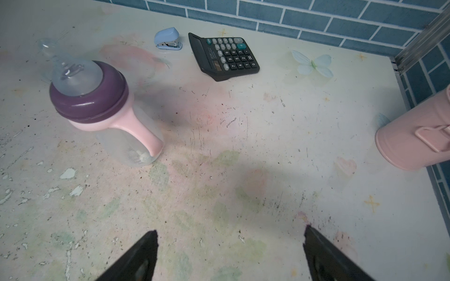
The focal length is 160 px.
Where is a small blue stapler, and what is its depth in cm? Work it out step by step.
Location: (166, 37)
Opposite edges: (155, 44), (178, 37)
Size in pixels = √((178 - 155)² + (44 - 37)²) = 24 px
Physical size ≈ 6.2 cm
Distance from the camera = focal length · physical size / size in pixels = 160 · 6.2 / 24 = 41.3 cm
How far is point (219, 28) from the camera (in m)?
0.453
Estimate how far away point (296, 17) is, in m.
0.422
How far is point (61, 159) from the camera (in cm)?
27.1
